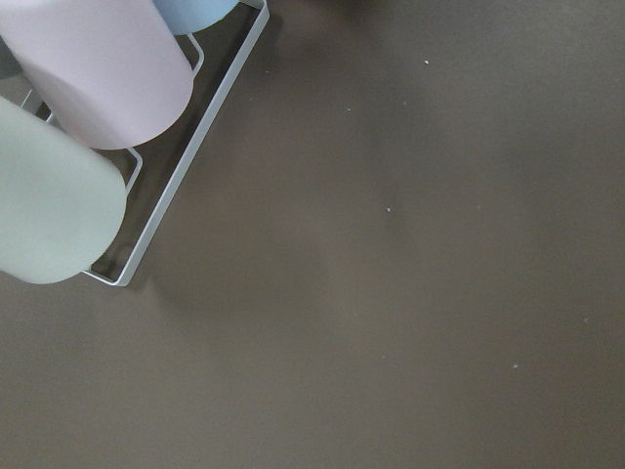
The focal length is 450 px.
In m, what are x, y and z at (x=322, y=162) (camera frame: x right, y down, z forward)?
(0.007, -0.052, 0.319)

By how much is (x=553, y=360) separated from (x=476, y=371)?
0.049 meters

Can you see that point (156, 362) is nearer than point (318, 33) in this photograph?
Yes

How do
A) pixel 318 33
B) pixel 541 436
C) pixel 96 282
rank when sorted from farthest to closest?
pixel 318 33, pixel 96 282, pixel 541 436

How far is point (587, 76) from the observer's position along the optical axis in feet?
1.038

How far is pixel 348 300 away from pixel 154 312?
13.1 cm

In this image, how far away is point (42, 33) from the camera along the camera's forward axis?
179 mm

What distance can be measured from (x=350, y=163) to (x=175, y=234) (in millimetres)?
131

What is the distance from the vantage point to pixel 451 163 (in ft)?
1.025

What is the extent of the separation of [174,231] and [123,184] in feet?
0.276

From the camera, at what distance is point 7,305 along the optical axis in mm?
316

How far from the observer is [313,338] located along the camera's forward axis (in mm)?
299

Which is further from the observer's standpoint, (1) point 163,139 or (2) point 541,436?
(1) point 163,139

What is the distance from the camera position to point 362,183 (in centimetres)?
31.4

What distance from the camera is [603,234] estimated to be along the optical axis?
29.8cm

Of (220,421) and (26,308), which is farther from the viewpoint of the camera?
(26,308)

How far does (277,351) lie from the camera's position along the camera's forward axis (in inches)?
11.77

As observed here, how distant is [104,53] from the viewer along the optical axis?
194mm

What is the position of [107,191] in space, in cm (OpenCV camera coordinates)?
(-10.1, -2.2, 22.3)

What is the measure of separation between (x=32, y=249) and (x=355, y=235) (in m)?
0.187

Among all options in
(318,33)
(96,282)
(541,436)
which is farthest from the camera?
(318,33)

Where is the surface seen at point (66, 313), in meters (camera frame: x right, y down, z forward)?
(-0.170, 0.052, 0.313)

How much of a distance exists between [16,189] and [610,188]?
0.340 m
